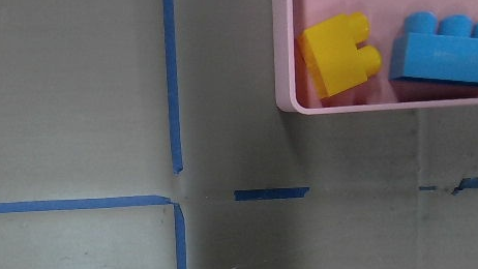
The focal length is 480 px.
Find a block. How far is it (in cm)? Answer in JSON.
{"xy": [454, 52], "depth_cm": 42.2}
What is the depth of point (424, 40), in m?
0.420
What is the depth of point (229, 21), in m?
0.456
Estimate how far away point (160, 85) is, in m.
0.465
